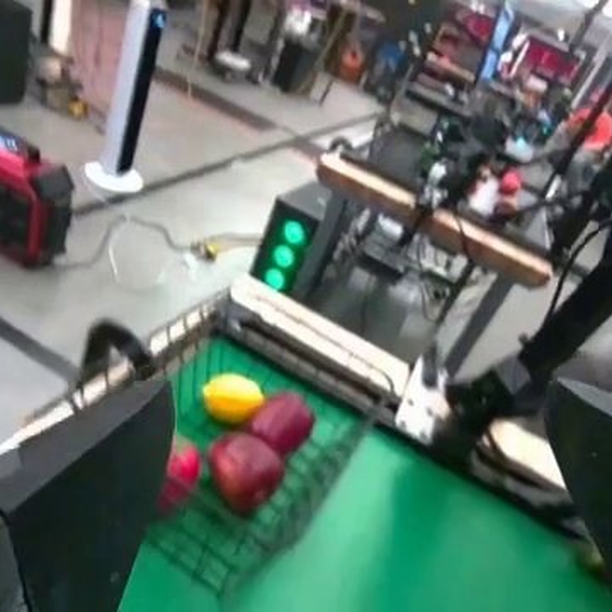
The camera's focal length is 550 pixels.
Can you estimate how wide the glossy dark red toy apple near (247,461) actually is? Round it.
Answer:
I'd say 0.07 metres.
